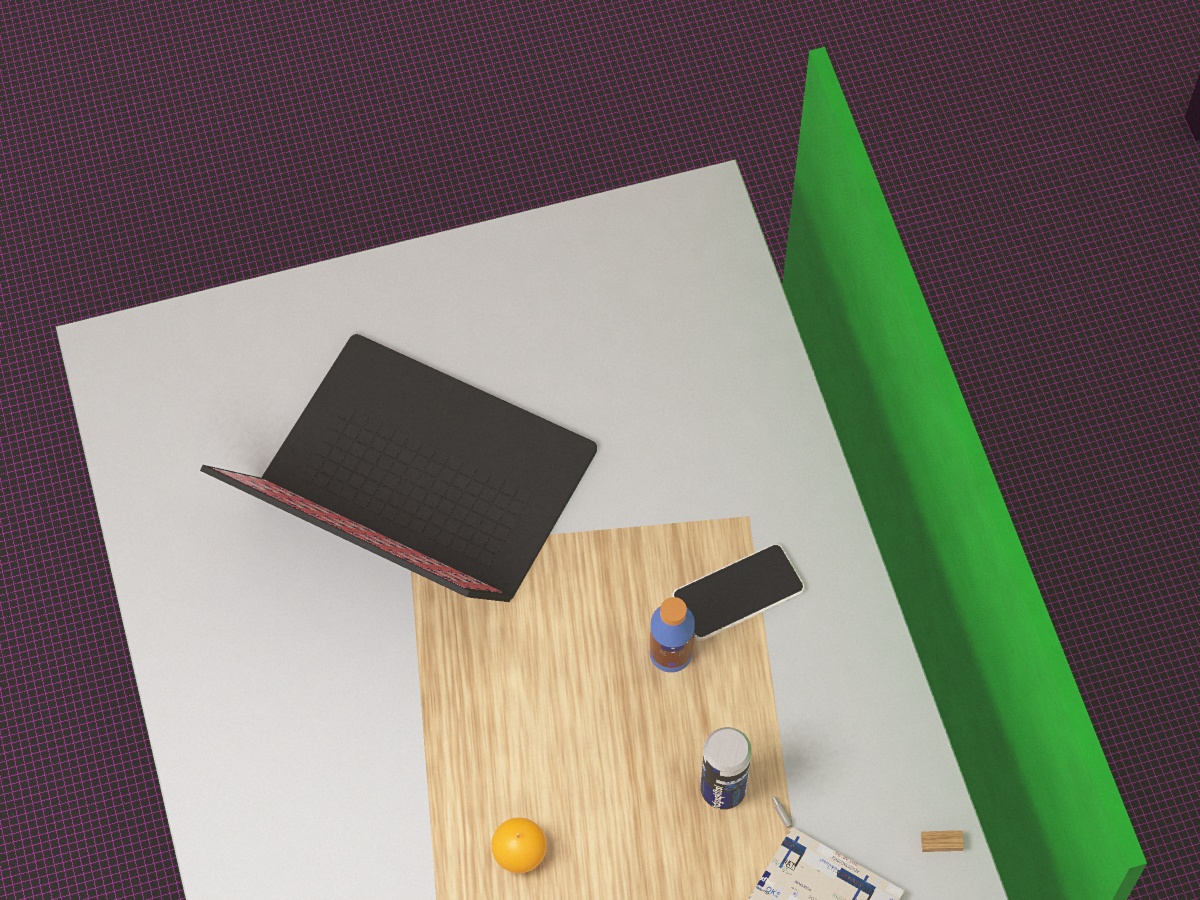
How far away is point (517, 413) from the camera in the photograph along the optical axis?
3.36 m

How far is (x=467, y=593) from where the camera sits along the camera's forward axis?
3044 mm

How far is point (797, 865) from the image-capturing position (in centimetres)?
310.0

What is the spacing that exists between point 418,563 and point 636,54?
159.7 centimetres

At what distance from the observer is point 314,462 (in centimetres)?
333.2

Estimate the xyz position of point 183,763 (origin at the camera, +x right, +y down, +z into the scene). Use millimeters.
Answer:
(-484, 364, 3170)

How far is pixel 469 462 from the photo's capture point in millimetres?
3332

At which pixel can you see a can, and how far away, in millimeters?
(725, 768), 3026 millimeters

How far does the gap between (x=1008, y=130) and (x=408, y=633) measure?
1630 mm

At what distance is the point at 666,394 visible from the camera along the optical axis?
338.8 cm

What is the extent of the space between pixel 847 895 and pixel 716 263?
0.85 m

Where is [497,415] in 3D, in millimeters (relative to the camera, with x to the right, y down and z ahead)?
(-126, -43, 3362)

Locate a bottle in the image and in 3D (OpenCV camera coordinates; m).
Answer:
[672, 635], at (0.083, 0.213, 3.133)

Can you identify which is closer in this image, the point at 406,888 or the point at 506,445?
the point at 406,888

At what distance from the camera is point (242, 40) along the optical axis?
14.699 feet

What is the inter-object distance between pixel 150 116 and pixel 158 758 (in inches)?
60.87

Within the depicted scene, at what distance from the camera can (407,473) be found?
3325 millimetres

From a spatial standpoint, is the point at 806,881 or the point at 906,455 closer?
the point at 806,881

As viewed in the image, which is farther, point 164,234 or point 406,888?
point 164,234
